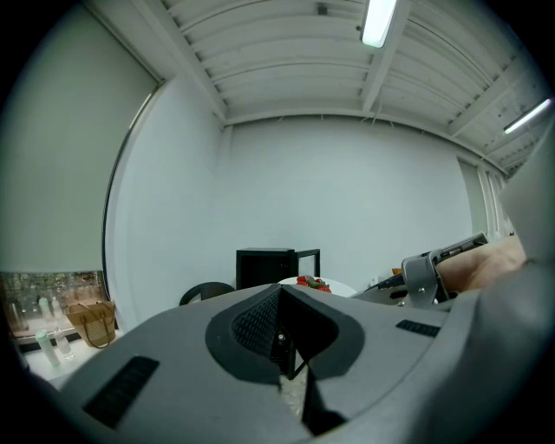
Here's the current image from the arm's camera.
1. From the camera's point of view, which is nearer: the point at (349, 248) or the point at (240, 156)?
point at (349, 248)
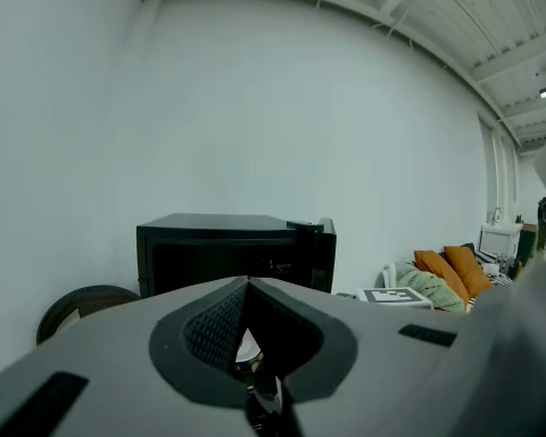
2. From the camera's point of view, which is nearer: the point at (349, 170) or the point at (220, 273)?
point at (220, 273)
